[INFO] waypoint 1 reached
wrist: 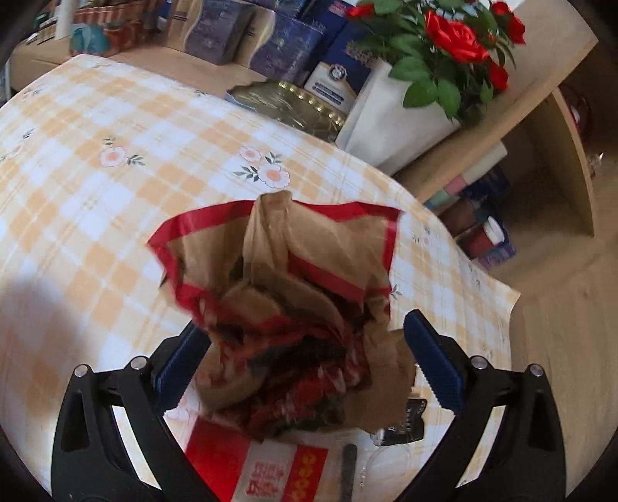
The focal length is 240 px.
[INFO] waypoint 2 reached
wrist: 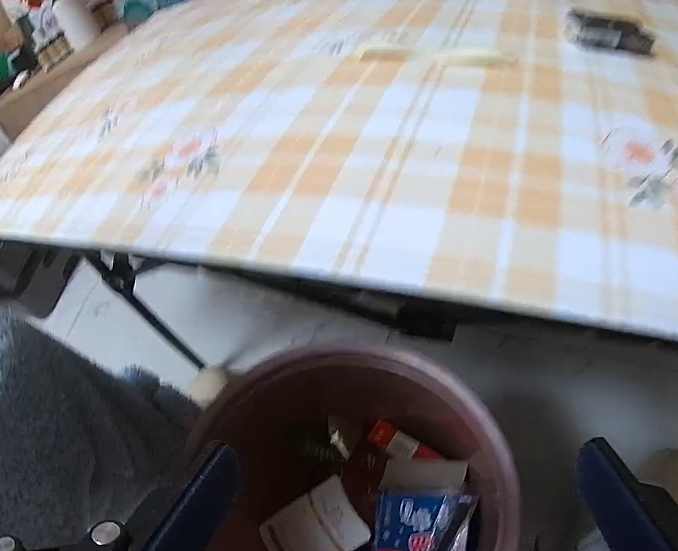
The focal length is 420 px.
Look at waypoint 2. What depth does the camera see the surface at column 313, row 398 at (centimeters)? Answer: 38.4 cm or so.
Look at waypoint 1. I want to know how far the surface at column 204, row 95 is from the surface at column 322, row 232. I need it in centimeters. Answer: Estimated: 31.3 cm.
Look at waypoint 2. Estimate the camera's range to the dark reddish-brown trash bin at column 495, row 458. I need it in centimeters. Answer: Depth: 25.1 cm.
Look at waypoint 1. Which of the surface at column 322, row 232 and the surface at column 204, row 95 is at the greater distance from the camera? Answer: That would be the surface at column 204, row 95.
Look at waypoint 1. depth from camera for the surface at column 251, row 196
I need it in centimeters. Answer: The surface at column 251, row 196 sits about 22.4 cm away.
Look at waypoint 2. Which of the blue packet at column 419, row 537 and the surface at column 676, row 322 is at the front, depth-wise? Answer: It looks like the surface at column 676, row 322 is nearer.
